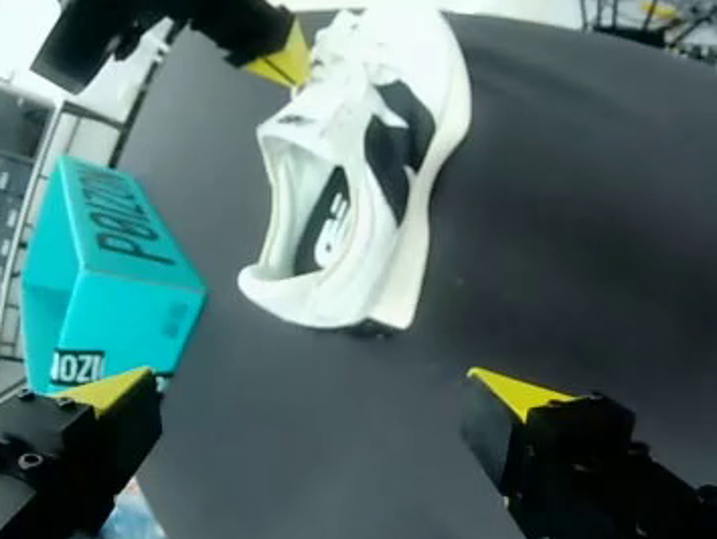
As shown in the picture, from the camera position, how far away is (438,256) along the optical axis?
31.3 cm

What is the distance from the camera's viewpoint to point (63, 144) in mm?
2362

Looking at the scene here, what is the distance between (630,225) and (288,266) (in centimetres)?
23.8

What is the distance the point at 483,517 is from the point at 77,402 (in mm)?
272

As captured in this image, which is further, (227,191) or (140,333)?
(227,191)

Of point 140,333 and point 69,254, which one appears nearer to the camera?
point 140,333

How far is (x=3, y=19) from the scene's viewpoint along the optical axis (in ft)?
5.346

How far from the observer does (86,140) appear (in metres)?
2.463

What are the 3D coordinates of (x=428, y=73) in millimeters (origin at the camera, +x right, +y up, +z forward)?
(55, 142, 291)

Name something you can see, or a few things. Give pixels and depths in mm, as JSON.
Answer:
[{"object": "teal box", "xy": [114, 276], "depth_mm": 387}]

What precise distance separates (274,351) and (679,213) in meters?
0.355

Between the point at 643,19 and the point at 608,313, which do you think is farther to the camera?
the point at 643,19

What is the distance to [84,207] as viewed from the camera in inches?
18.43

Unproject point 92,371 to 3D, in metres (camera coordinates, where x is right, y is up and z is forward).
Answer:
(-0.300, -0.128, 0.415)

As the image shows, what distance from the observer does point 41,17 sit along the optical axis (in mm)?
1810

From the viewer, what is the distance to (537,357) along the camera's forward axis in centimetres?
25.6

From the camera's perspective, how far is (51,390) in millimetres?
389

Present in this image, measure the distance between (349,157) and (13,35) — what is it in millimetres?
2951
